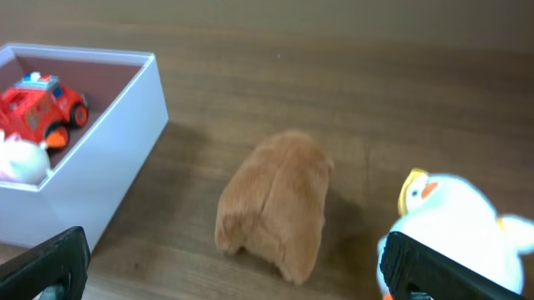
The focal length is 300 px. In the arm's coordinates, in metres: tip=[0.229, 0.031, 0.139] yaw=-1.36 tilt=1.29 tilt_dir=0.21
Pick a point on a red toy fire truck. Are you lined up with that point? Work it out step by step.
Red toy fire truck: at (39, 105)
Spot straight below the gripper: below the picture
Error right in the picture ≈ -0.213 m
Error up in the picture ≈ 0.206 m
Picture right, in the arm's axes = (cos(yaw), sin(yaw)) = (cos(-1.36), sin(-1.36)) = (0.209, -0.978)
Picture up, in the arm's axes = (-sin(yaw), cos(yaw)) = (0.978, 0.209)
Move = error right × picture right + error up × picture up = -0.213 × (0.209, -0.978) + 0.206 × (0.978, 0.209) = (0.157, 0.251) m
Goal = tip + move = (0.229, 0.031) + (0.157, 0.251) = (0.386, 0.282) m
Distance to move = √(0.157² + 0.251²) = 0.296 m
Lined up (within 0.02 m)? 0.296 ≥ 0.02, so no
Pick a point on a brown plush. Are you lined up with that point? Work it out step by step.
Brown plush: at (272, 201)
Spot straight below the gripper: below the picture
Error right in the picture ≈ 0.020 m
Error up in the picture ≈ 0.073 m
Picture right, in the arm's axes = (cos(yaw), sin(yaw)) = (cos(-1.36), sin(-1.36)) = (0.209, -0.978)
Picture up, in the arm's axes = (-sin(yaw), cos(yaw)) = (0.978, 0.209)
Move = error right × picture right + error up × picture up = 0.020 × (0.209, -0.978) + 0.073 × (0.978, 0.209) = (0.076, -0.004) m
Goal = tip + move = (0.229, 0.031) + (0.076, -0.004) = (0.305, 0.027) m
Distance to move = √(0.076² + (-0.004)²) = 0.076 m
Lined up (within 0.02 m)? 0.076 ≥ 0.02, so no
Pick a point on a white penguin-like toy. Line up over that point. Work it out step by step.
White penguin-like toy: at (450, 218)
Spot straight below the gripper: below the picture
Error right in the picture ≈ 0.129 m
Error up in the picture ≈ 0.057 m
Picture right, in the arm's axes = (cos(yaw), sin(yaw)) = (cos(-1.36), sin(-1.36)) = (0.209, -0.978)
Picture up, in the arm's axes = (-sin(yaw), cos(yaw)) = (0.978, 0.209)
Move = error right × picture right + error up × picture up = 0.129 × (0.209, -0.978) + 0.057 × (0.978, 0.209) = (0.083, -0.114) m
Goal = tip + move = (0.229, 0.031) + (0.083, -0.114) = (0.312, -0.083) m
Distance to move = √(0.083² + (-0.114)²) = 0.141 m
Lined up to begin with (within 0.02 m)? 0.141 ≥ 0.02, so no
